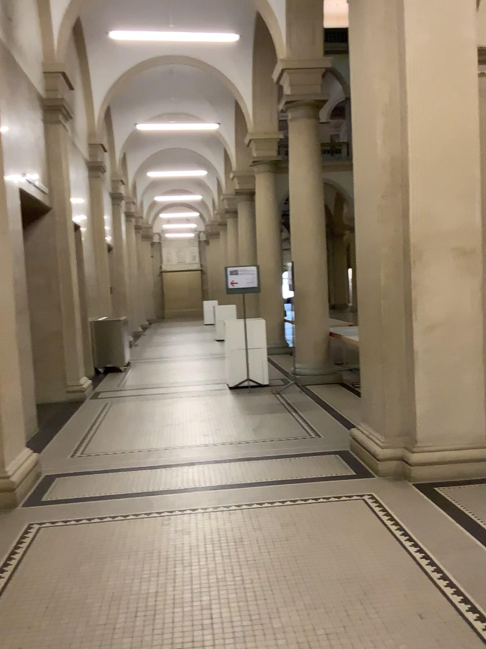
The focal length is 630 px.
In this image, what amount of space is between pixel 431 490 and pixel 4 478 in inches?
122

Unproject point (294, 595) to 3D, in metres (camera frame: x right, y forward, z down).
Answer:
(0.25, 3.05, 1.31)

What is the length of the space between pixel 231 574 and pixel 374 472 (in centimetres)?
185

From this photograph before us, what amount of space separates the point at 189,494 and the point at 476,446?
2190mm

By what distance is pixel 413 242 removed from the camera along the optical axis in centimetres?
472

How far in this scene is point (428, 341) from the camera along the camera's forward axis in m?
4.74

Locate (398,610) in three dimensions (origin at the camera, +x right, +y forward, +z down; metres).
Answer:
(0.71, 2.87, 1.30)

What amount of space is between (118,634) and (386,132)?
387 cm

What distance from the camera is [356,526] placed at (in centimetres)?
385

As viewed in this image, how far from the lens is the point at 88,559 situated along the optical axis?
357 cm

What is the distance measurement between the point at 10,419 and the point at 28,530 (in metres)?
1.04

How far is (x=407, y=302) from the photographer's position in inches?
189

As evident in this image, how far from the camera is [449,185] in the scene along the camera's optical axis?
15.3ft

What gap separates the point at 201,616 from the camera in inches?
114

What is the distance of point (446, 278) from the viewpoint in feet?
15.5

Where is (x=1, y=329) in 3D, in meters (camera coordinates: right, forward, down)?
(-1.78, 4.68, 0.04)

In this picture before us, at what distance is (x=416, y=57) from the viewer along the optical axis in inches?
185

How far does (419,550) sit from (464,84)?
3256 mm

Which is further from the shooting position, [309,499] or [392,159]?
[392,159]
